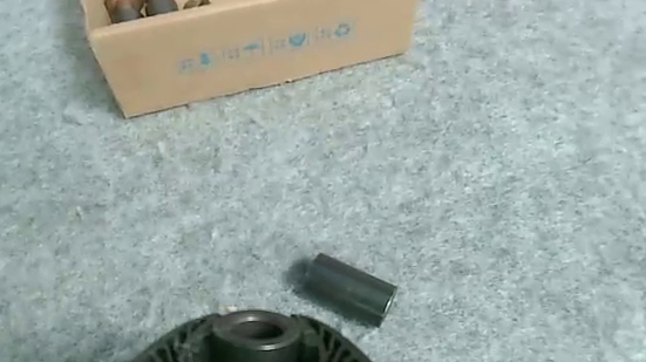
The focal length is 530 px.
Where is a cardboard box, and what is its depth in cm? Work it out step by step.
Pixel: (258, 42)
Edge pixels: (86, 32), (412, 32)
Span in pixels = 412 - 86 = 326 px
True span: about 15.4 cm
Depth = focal length * true span / span in pixels = 530 * 15.4 / 326 = 25.0 cm
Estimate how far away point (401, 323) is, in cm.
20.7
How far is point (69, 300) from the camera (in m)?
0.218
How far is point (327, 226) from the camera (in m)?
0.229
